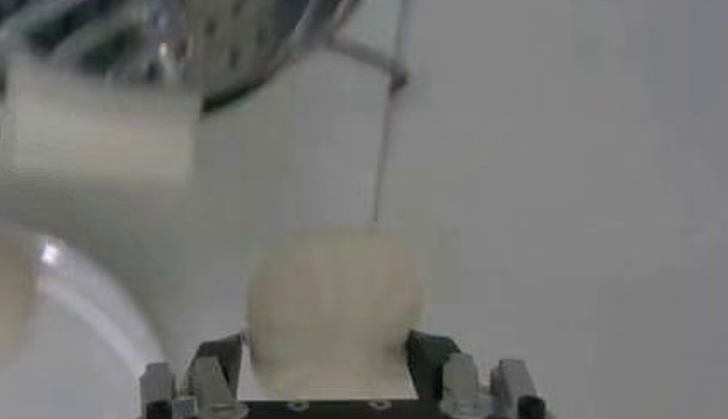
- Determine whether the surface at (174, 328) is positioned at a distance of less than 20 centimetres from the camera.
- Nope
- depth check: the surface at (24, 36) beyond the surface at (569, 33)?
- Nope
- How far does the camera sit from the surface at (165, 337)?
- 43.7 centimetres
